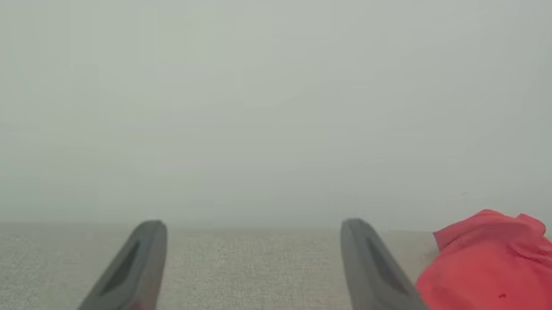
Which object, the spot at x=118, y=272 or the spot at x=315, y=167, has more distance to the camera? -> The spot at x=315, y=167.
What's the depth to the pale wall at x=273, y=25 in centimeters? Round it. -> 54 cm.
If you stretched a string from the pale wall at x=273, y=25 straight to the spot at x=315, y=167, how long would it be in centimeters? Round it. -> 19 cm.
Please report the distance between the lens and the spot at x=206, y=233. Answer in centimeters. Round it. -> 45 cm.
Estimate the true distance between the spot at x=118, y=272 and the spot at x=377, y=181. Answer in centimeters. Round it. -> 57 cm.
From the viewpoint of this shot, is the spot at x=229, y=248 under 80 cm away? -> Yes.
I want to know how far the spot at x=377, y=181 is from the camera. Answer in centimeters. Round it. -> 63 cm.
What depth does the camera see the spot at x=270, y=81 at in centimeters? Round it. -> 56 cm.
